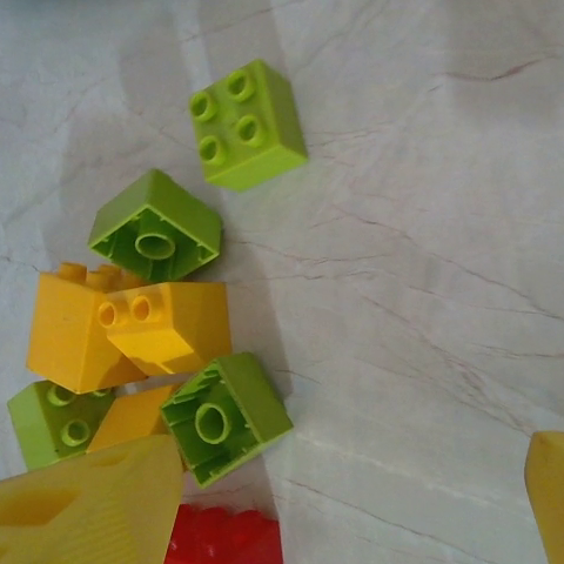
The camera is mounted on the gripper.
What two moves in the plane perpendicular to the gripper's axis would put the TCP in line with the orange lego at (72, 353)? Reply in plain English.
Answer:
Move 10.0 centimetres to the left and 2.3 centimetres down.
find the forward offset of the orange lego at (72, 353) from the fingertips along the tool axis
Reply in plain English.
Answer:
Approx. 6.8 centimetres.
